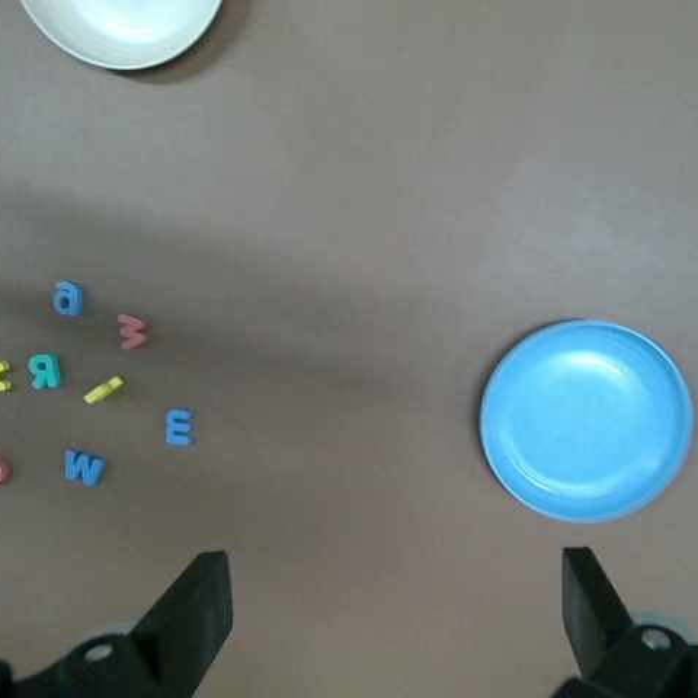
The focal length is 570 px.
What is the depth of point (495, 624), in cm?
59.6
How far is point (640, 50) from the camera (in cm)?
50.3
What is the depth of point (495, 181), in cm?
52.7
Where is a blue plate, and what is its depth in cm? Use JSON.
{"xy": [585, 410], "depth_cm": 55.2}
